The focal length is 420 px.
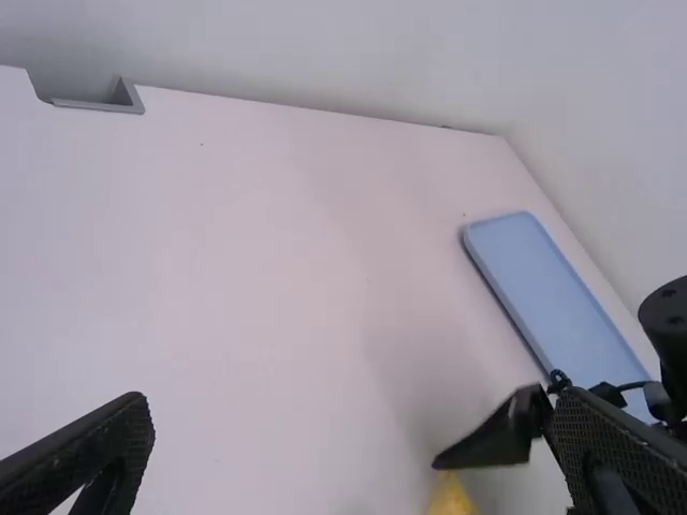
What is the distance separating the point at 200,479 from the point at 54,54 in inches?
11.79

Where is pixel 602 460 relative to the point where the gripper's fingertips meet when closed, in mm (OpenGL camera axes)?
(47, -3, 17)

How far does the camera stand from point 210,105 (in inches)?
14.26

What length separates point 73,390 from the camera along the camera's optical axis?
195 mm

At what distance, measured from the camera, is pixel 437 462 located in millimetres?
286

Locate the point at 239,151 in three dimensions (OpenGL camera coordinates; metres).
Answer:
(-0.095, 0.093, -0.353)

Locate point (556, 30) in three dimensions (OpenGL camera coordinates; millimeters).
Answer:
(306, 347, -622)

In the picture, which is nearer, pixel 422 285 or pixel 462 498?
pixel 462 498

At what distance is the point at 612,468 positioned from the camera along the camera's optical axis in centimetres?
7.6

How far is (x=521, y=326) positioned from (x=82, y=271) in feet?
1.409

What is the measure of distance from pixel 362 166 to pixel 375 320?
0.631ft

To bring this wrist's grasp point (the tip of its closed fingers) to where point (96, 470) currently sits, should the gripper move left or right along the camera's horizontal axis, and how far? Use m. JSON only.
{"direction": "left", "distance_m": 0.047}

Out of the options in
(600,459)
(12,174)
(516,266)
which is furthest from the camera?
(516,266)

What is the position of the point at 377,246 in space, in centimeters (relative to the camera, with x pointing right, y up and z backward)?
(2.3, 1.5, -40.4)

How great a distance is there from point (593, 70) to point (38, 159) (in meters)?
0.808

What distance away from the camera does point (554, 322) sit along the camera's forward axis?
0.543m

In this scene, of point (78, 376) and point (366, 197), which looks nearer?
point (78, 376)

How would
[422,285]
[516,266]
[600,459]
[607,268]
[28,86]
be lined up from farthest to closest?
1. [607,268]
2. [516,266]
3. [422,285]
4. [28,86]
5. [600,459]

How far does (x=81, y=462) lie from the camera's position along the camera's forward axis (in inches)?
2.78

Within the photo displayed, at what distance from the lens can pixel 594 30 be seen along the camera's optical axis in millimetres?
679

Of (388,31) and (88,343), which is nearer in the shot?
(88,343)

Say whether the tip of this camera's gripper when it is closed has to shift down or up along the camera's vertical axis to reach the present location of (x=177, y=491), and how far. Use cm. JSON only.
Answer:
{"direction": "down", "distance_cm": 7.6}

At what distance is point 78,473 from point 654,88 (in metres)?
0.861

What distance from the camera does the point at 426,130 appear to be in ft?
2.097

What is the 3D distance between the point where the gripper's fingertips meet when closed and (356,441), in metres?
0.201

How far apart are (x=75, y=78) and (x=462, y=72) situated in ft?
1.562

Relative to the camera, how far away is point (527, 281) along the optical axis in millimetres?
555
